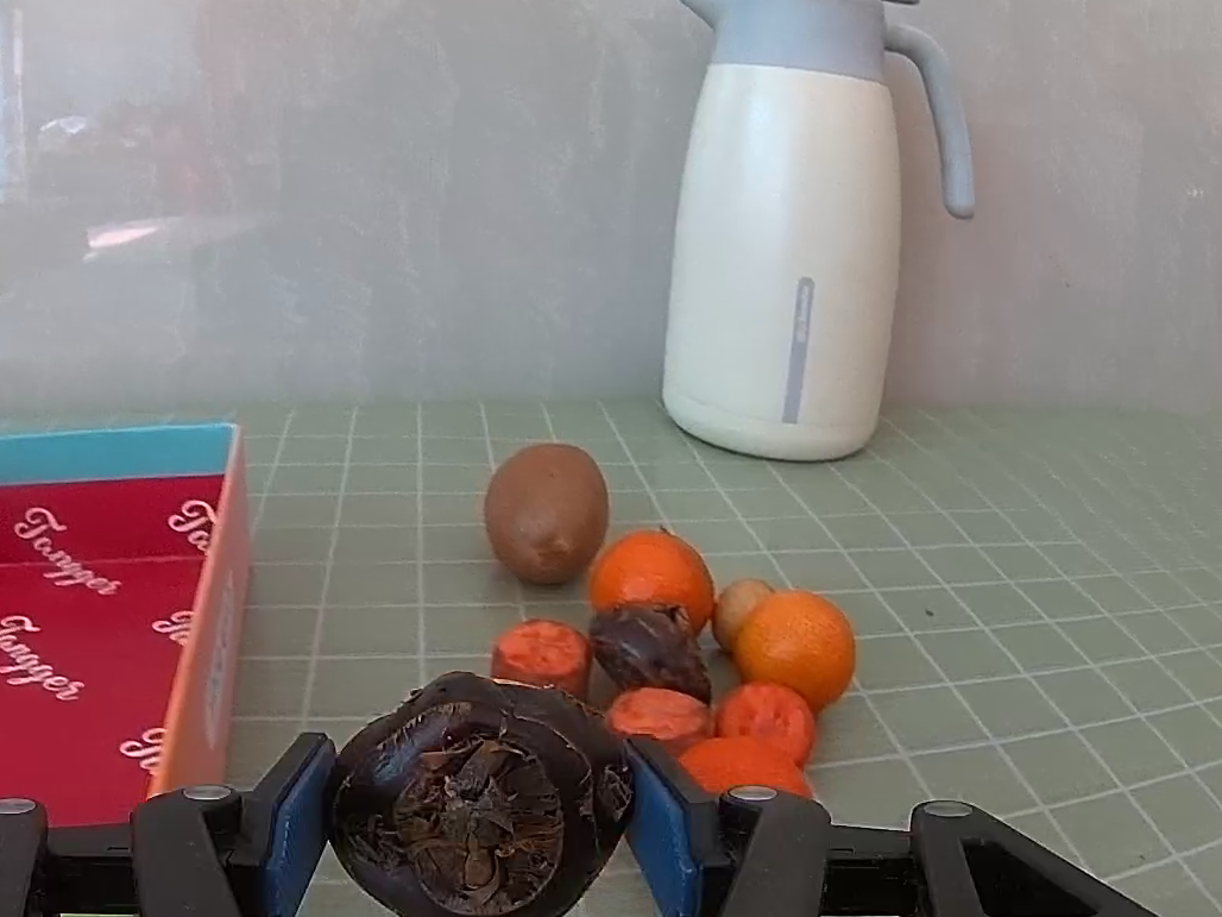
Q1. If the robot visits the white jug first and then the dark wrinkled fruit near 477,810, which way does it travel between them, right or left? Format: JSON
A1. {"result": "left"}

Q2. Which way in the image would the dark wrinkled fruit near 477,810 need to slide to cover the white jug, right or left? Format: JSON
A2. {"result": "right"}

Q3. A robot reported the dark wrinkled fruit near 477,810 as the less distant object compared with the white jug. Was that report accurate? Format: JSON
A3. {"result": "yes"}

